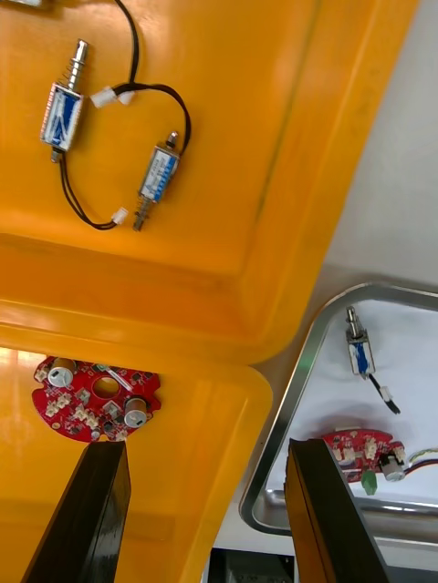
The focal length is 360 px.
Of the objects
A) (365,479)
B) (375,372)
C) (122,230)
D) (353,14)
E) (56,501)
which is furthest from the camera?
(56,501)

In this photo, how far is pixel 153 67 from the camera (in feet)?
0.61

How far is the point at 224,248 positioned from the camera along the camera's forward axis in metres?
0.23

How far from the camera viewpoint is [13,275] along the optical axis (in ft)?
0.62

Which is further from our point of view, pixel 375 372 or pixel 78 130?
pixel 375 372

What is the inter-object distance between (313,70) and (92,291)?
159 millimetres

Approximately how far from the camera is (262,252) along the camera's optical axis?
208mm

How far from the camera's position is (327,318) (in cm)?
22.2

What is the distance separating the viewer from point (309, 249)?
0.16 meters

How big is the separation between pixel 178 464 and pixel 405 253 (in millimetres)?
254

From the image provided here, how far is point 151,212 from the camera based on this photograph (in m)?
0.22

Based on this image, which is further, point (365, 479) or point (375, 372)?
point (365, 479)

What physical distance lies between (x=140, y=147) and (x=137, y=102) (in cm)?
2.3

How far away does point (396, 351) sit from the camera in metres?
0.27

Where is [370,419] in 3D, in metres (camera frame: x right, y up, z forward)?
(0.135, -0.115, 0.299)

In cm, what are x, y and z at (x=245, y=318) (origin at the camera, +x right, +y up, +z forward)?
(2.0, -2.0, 20.0)

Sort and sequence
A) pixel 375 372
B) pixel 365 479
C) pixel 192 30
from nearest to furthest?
pixel 192 30 → pixel 375 372 → pixel 365 479

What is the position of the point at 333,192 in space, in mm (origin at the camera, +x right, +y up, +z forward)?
(52, 38, 151)

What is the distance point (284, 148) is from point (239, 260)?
73 millimetres

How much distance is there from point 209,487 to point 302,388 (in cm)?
9.2

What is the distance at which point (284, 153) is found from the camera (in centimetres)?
19.7

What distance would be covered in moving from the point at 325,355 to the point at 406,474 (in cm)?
17.0

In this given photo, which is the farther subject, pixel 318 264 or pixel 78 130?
pixel 78 130
